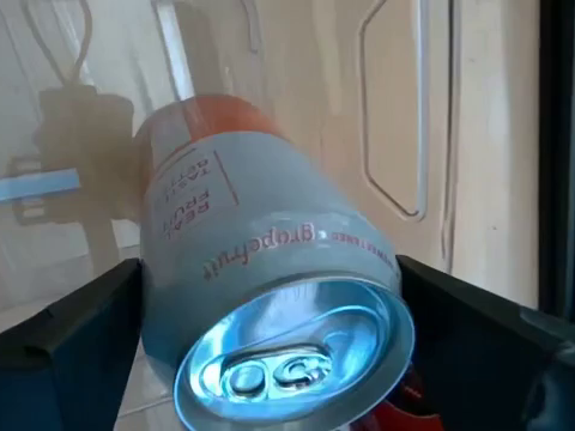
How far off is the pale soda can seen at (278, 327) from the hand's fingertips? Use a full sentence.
The Euclidean distance from the gripper fingertips to the pale soda can seen at (278, 327) is 2.6 centimetres.
